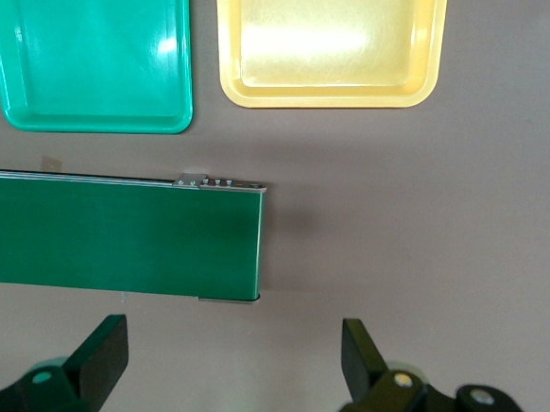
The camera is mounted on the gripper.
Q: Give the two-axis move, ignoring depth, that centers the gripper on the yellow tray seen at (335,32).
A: Right by 10.6 cm, up by 22.5 cm.
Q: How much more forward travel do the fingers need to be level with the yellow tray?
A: About 31.7 cm.
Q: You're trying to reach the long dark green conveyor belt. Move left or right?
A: Left.
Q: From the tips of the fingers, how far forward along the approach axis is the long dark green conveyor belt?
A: About 30.4 cm.
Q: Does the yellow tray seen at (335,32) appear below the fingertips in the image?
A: No.
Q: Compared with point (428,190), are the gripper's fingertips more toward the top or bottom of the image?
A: Bottom.
